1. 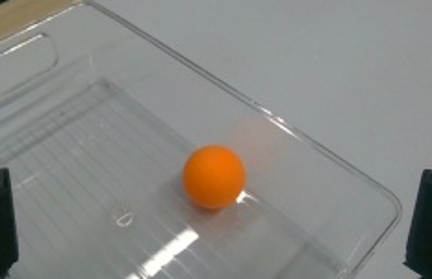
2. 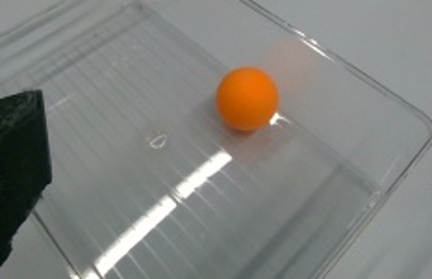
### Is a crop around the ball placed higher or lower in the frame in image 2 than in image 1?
Higher

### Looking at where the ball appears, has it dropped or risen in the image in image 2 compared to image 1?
Risen

